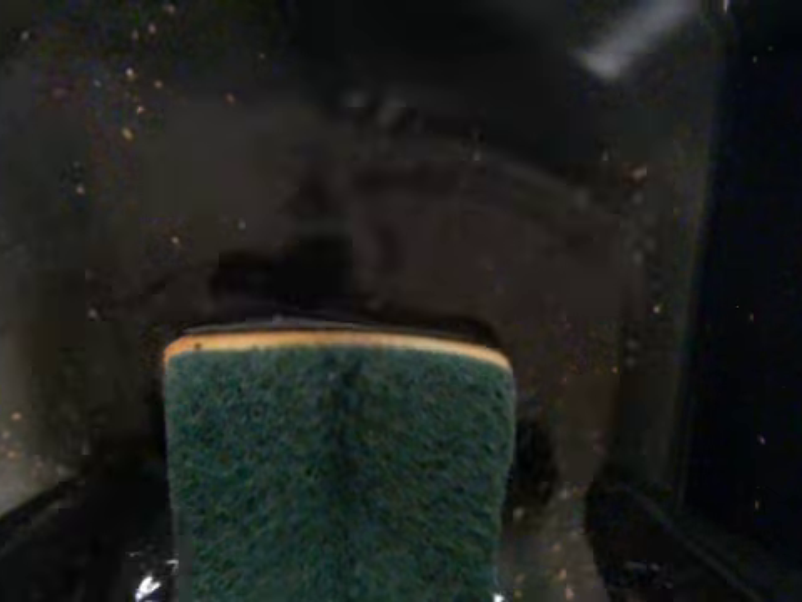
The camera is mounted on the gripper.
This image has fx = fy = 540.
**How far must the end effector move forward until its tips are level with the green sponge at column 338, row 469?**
Along the tool axis, the green sponge at column 338, row 469 sits beyond the tool tip by 0.005m.

